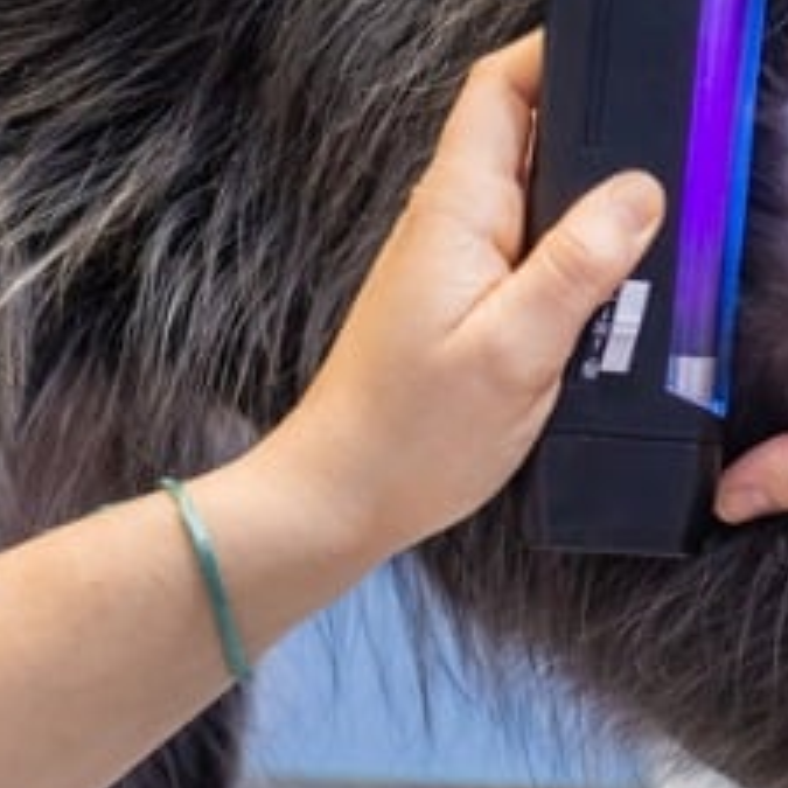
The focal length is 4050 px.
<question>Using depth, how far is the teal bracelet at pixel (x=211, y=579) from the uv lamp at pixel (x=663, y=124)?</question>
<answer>The uv lamp at pixel (x=663, y=124) lies at a distance from the teal bracelet at pixel (x=211, y=579) of about 148 millimetres.</answer>
